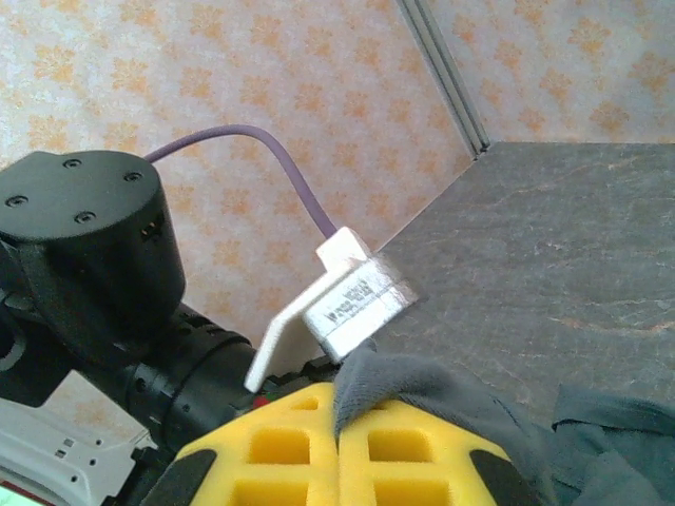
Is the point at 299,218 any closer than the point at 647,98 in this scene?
No

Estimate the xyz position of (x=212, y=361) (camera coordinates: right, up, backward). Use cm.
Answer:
(-5.7, -4.9, -18.0)

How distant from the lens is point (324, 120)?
746 millimetres

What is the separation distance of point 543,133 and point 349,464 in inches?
31.11

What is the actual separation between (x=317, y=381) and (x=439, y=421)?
129 mm

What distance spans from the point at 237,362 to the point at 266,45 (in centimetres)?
62.9

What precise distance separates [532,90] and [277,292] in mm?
573

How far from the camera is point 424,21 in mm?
750

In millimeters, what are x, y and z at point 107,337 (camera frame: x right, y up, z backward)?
(-94, -35, -163)

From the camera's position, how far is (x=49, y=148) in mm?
587

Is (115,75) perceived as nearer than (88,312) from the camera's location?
No

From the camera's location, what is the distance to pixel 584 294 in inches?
17.64

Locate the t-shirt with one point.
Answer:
[454,395]

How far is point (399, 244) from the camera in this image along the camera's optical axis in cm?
73.8

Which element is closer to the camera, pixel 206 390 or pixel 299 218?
pixel 206 390

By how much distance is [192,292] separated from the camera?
0.725 meters

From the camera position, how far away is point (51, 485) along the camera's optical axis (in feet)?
1.224

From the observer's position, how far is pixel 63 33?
0.562 meters
